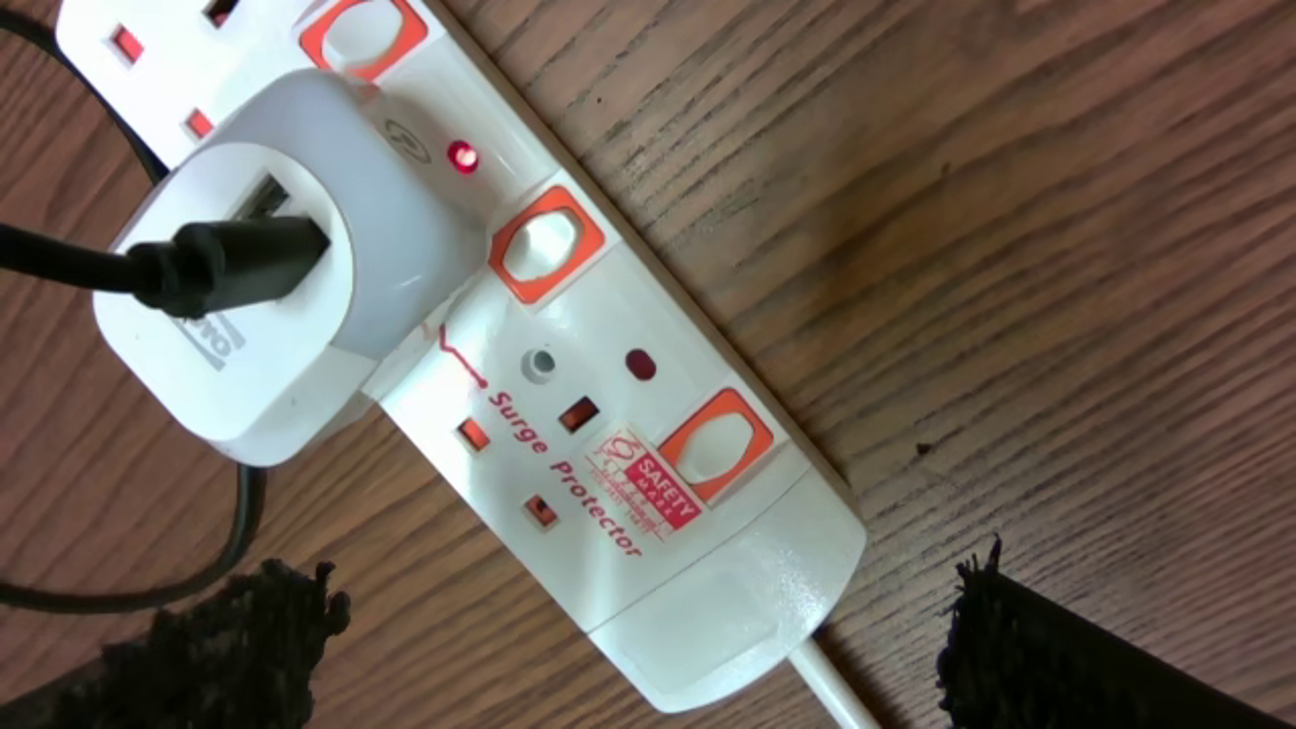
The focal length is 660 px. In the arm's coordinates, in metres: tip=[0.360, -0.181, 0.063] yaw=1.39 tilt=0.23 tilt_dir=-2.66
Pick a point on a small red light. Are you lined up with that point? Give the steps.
Small red light: at (466, 158)
Going straight down, the gripper lands at: (673, 474)
Offset right in the image ≈ -0.043 m
Offset up in the image ≈ 0.064 m
Image right, in the arm's axes = (cos(yaw), sin(yaw)) = (cos(1.39), sin(1.39)) = (0.180, 0.984)
Image up, in the arm's axes = (-sin(yaw), cos(yaw)) = (-0.984, 0.180)
Move = offset right × image right + offset up × image up = -0.043 × (0.180, 0.984) + 0.064 × (-0.984, 0.180) = (-0.071, -0.031) m
Target = tip + move = (0.360, -0.181) + (-0.071, -0.031) = (0.289, -0.212) m
Length of the move = √((-0.071)² + (-0.031)²) = 0.077 m
Lined up (within 0.02 m)? 0.077 ≥ 0.02, so no
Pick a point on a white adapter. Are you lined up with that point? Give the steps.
White adapter: at (258, 373)
Going straight down, the gripper lands at: (673, 474)
Offset right in the image ≈ -0.067 m
Offset up in the image ≈ 0.027 m
Image right, in the arm's axes = (cos(yaw), sin(yaw)) = (cos(1.39), sin(1.39)) = (0.180, 0.984)
Image up, in the arm's axes = (-sin(yaw), cos(yaw)) = (-0.984, 0.180)
Move = offset right × image right + offset up × image up = -0.067 × (0.180, 0.984) + 0.027 × (-0.984, 0.180) = (-0.039, -0.061) m
Target = tip + move = (0.360, -0.181) + (-0.039, -0.061) = (0.321, -0.242) m
Length of the move = √((-0.039)² + (-0.061)²) = 0.072 m
Lined up (within 0.02 m)? 0.072 ≥ 0.02, so no
